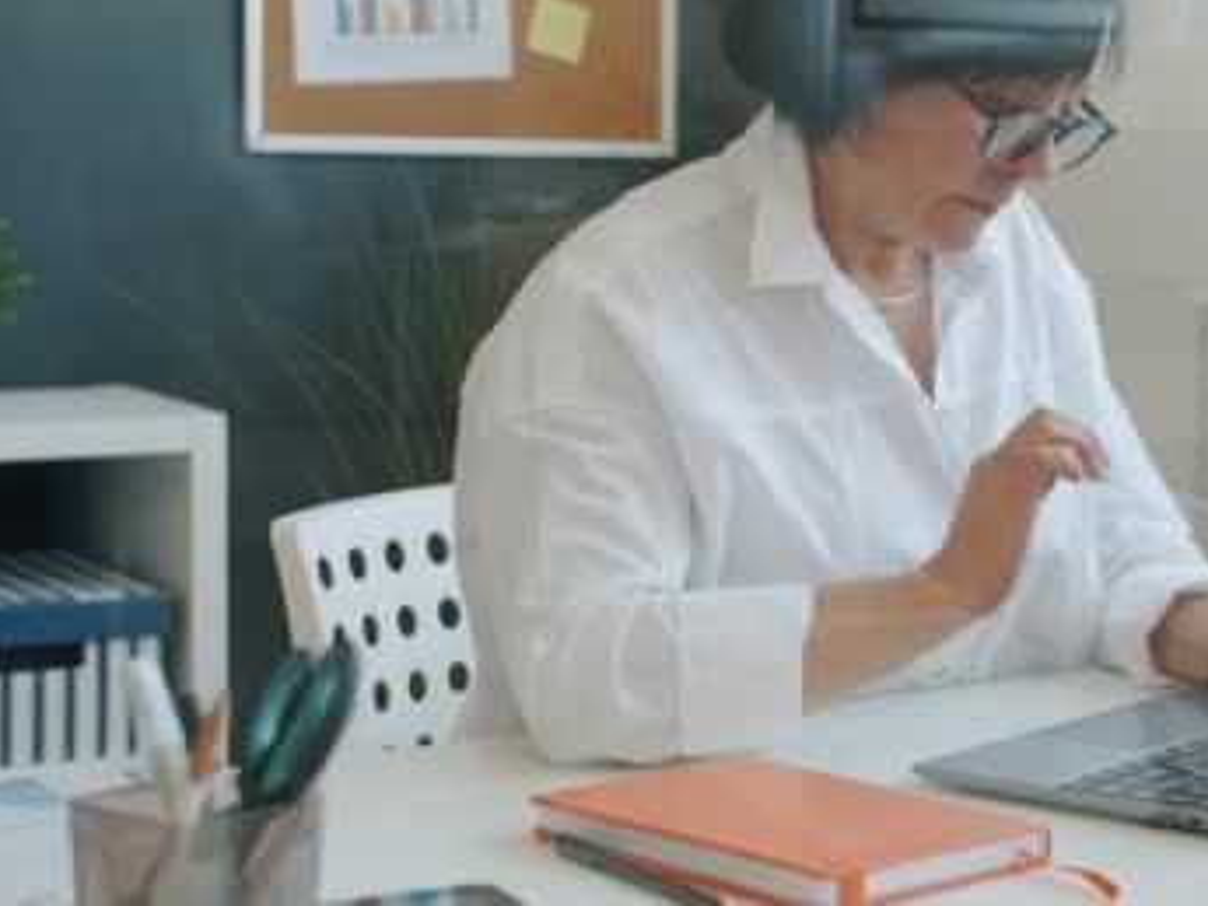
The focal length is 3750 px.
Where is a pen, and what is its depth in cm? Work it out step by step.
Pixel: (159, 739)
Opposite edges: (138, 659), (183, 823)
Size in the image = √((183 − 138)² + (823 − 659)²) = 170 px
Real size ≈ 7.4 cm
Distance = focal length × real size / size in the image = 3750 × 7.4 / 170 = 163.2 cm
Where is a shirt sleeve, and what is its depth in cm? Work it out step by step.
Pixel: (604, 557)
Opposite edges: (502, 323), (698, 753)
Size in the image = √((698 − 502)² + (753 − 323)²) = 473 px
Real size ≈ 28.0 cm
Distance = focal length × real size / size in the image = 3750 × 28.0 / 473 = 222.0 cm
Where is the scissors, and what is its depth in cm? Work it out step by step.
Pixel: (295, 722)
Opposite edges: (250, 806), (344, 641)
Size in the image = √((344 − 250)² + (806 − 641)²) = 190 px
Real size ≈ 8.3 cm
Distance = focal length × real size / size in the image = 3750 × 8.3 / 190 = 163.8 cm
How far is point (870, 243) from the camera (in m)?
2.440
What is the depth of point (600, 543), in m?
2.213
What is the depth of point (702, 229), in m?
2.389
